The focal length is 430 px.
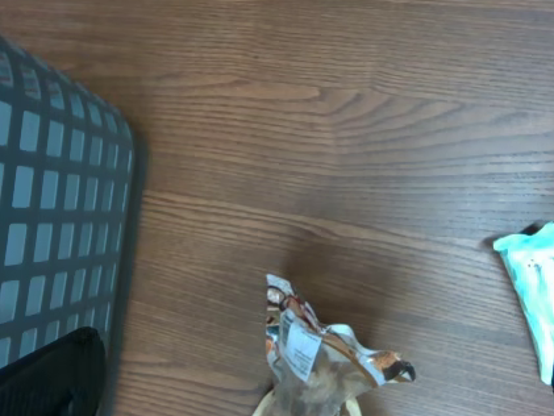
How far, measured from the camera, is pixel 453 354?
0.355 m

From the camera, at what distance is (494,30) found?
0.357 metres

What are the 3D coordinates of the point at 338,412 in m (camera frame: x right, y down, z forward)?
(0.049, 0.162, 0.336)

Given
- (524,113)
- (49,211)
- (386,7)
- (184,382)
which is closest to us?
(49,211)

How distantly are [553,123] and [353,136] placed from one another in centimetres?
17.2

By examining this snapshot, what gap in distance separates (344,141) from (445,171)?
0.095 meters

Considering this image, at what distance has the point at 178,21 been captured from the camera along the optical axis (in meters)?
0.445

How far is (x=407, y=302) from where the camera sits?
0.368 m

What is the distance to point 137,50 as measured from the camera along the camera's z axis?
0.456 meters

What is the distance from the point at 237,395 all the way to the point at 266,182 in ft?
0.666

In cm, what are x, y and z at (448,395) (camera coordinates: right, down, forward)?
(14.8, 16.2, 35.5)

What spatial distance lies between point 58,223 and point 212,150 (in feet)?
0.520

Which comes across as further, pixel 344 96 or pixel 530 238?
pixel 344 96

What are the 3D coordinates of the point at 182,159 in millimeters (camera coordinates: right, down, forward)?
(-93, -48, 436)

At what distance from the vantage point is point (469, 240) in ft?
1.166

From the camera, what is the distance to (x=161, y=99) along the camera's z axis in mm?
446

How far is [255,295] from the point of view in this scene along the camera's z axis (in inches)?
16.11

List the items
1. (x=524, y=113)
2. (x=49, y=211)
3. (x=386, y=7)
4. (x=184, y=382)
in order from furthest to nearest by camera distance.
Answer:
(x=184, y=382) → (x=386, y=7) → (x=524, y=113) → (x=49, y=211)

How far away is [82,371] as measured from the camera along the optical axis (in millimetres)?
85

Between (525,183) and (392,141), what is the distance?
120mm

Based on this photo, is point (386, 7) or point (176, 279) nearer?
point (386, 7)

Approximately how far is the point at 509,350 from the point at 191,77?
15.34 inches

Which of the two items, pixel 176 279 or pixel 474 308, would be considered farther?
pixel 176 279
